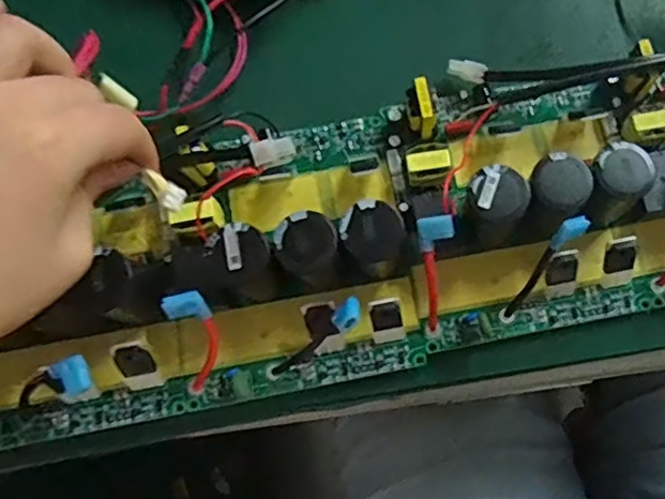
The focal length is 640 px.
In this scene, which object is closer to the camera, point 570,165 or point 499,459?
point 570,165

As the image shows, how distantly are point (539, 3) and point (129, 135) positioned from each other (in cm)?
24.3

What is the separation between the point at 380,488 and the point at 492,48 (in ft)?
1.02

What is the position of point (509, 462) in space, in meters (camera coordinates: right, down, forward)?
(0.130, 0.155, 0.458)

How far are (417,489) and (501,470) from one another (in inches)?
2.44

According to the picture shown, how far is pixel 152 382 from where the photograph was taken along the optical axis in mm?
341

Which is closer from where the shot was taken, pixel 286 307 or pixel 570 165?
pixel 570 165

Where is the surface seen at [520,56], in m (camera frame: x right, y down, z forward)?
(0.109, -0.112, 0.355)

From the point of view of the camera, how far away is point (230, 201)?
1.171 feet

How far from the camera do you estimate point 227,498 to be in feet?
3.20

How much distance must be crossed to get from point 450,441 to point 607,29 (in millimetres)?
297

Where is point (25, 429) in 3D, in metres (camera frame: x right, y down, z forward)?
(-0.146, 0.087, 0.341)

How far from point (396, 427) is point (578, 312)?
19.2 centimetres

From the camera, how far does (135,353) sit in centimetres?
32.5

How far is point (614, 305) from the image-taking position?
32.1 centimetres

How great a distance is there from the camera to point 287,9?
15.09 inches

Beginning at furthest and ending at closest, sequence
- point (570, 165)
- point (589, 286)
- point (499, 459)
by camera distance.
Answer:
point (499, 459) → point (589, 286) → point (570, 165)

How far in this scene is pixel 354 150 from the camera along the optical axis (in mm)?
356

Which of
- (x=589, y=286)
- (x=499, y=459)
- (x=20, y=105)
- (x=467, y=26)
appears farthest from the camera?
(x=499, y=459)

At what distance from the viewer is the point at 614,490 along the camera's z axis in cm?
47.9

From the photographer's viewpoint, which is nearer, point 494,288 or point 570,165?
point 570,165

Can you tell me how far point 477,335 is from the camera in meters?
0.33

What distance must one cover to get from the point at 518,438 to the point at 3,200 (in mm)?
383
